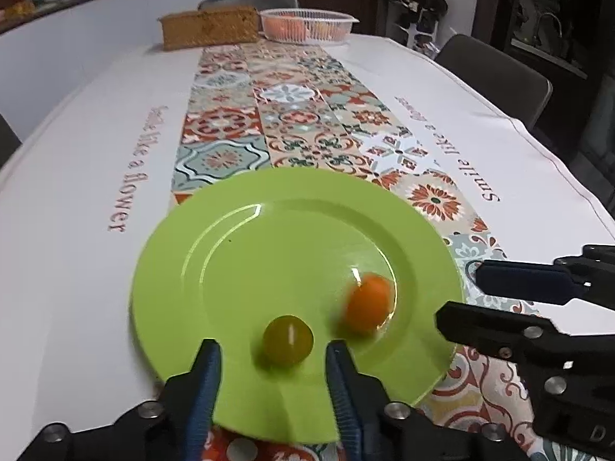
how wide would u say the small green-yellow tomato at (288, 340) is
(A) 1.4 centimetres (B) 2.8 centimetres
B

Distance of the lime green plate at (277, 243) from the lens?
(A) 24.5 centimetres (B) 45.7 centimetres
A

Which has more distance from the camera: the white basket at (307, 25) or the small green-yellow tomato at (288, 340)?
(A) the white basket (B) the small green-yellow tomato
A

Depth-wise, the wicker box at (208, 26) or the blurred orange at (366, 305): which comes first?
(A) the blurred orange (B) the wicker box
A

